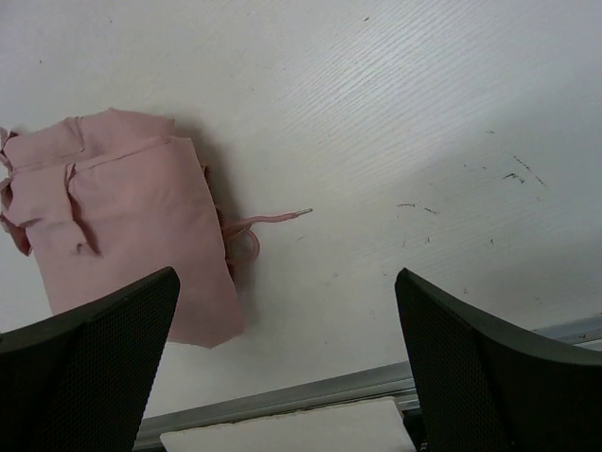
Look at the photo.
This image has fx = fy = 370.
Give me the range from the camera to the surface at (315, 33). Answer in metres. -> I'd say 0.333 m.
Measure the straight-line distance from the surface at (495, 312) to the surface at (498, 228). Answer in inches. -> Estimated: 3.0 in.
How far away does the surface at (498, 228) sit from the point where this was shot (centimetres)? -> It's 30.3 cm away.
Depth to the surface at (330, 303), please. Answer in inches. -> I'd estimate 15.4 in.
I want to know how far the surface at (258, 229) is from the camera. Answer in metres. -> It's about 0.401 m away.
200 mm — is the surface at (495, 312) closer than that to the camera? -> no
